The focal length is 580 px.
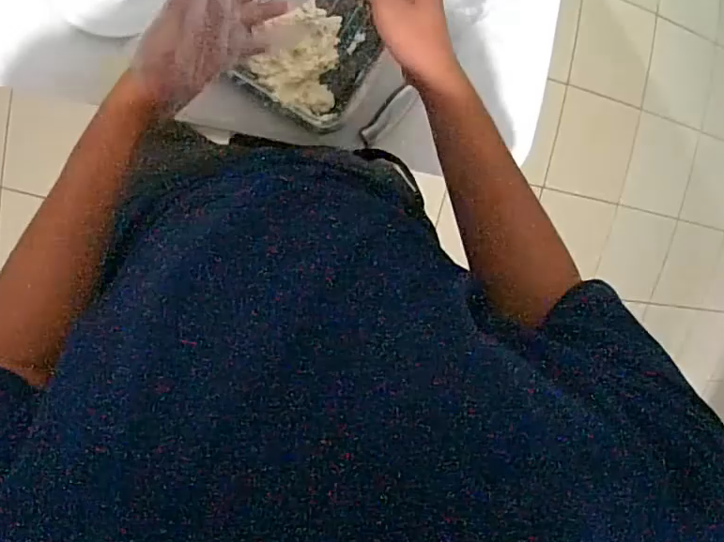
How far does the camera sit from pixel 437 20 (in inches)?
17.50

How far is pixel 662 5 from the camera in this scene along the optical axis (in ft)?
5.00

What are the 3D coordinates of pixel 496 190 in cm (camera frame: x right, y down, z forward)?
(11.3, -6.3, 47.2)

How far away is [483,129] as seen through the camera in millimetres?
469

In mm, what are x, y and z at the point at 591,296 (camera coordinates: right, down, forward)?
(184, 26, 435)

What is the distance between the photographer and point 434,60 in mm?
445

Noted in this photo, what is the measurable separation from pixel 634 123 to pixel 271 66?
54.96 inches

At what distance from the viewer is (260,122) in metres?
0.67

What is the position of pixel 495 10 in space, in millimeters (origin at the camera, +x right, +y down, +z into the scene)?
(185, -319, 673)

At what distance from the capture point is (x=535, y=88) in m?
0.74

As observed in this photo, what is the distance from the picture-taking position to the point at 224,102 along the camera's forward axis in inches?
25.38

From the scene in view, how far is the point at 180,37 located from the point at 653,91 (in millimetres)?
1692

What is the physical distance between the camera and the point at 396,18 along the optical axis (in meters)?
0.43

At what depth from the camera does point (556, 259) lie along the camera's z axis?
462 mm
